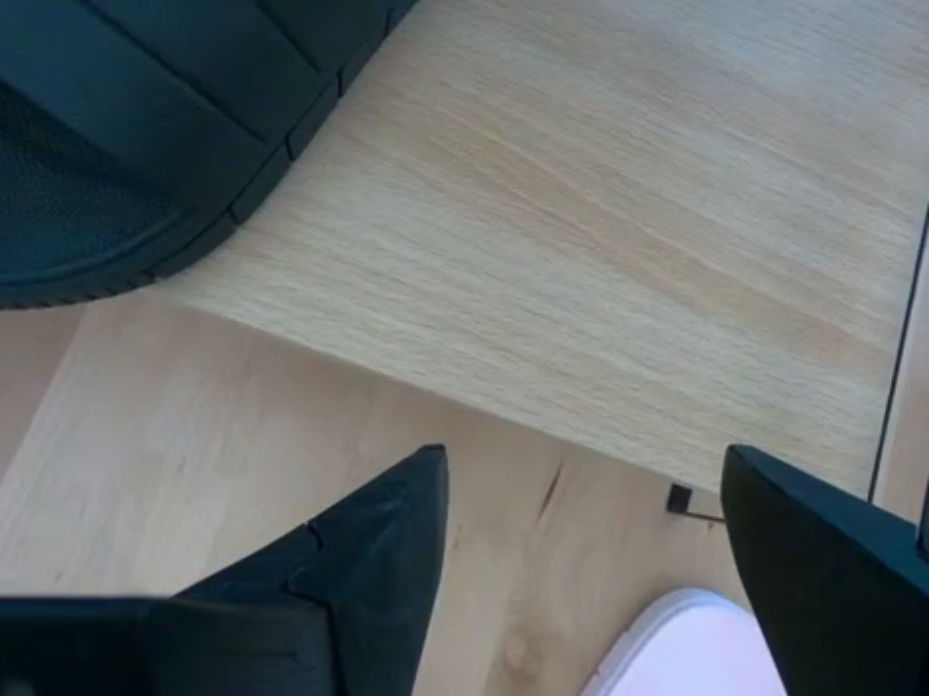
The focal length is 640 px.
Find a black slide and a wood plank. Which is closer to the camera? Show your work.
Black slide: pixel (95, 125), depth ≈ 13.5 cm
Wood plank: pixel (586, 229), depth ≈ 19.7 cm
Comparison: 13.5 < 19.7
Closer to the camera: black slide
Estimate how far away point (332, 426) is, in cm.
31.4
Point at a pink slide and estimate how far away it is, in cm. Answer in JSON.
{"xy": [687, 661], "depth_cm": 32.9}
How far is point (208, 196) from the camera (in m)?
0.155
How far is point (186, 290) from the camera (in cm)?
17.3
